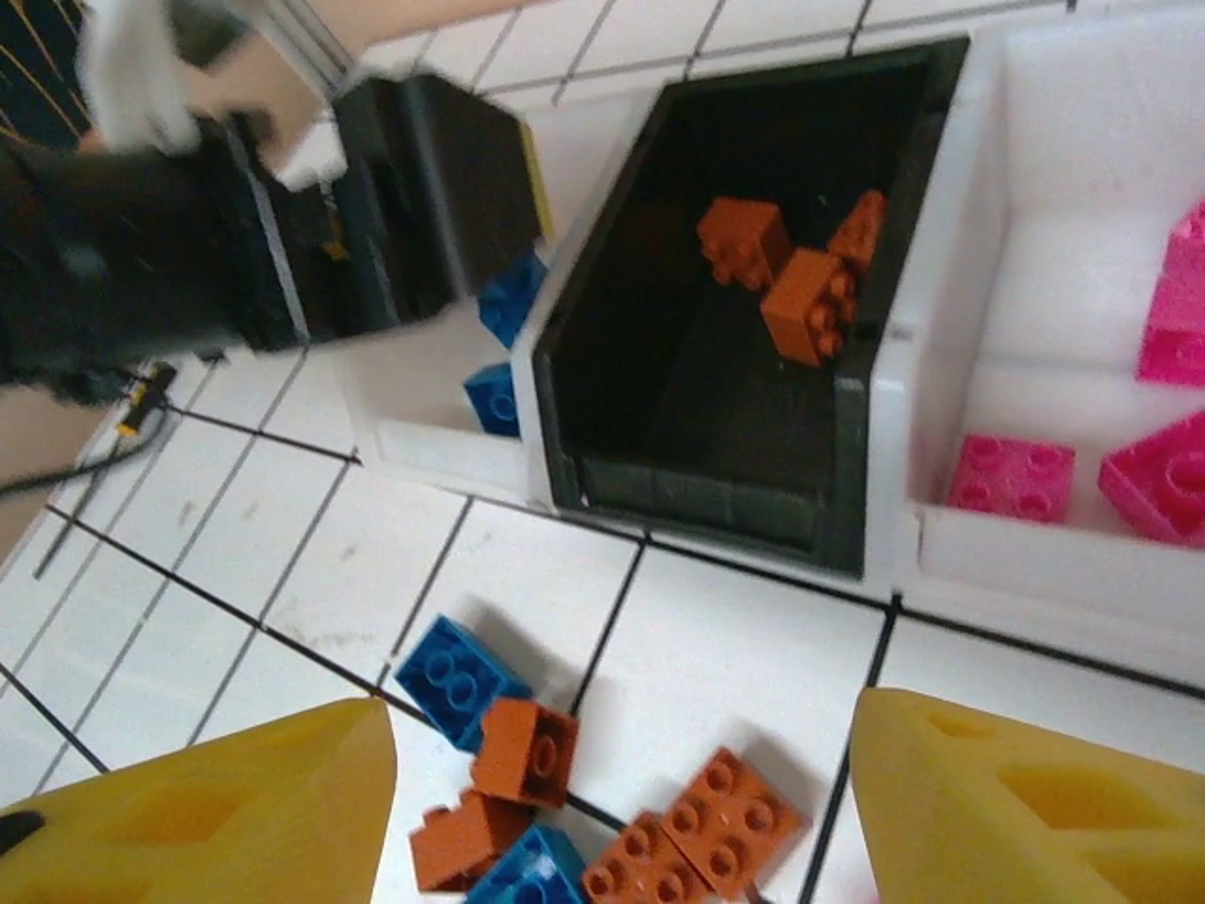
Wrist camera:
Identify the smaller object in real life: the black container @ (680,424) or the orange-brown brick @ (729,823).
(1) the orange-brown brick (2) the black container
(1)
Which side of the image would the blue lego @ (454,677) move toward on its way to the black container @ (680,424), the left or the right?
(1) right (2) left
(1)
The orange-brown brick @ (729,823) is the target. Which way does the blue lego @ (454,677) have to move in the image to reach it, right or left?
(1) right (2) left
(1)
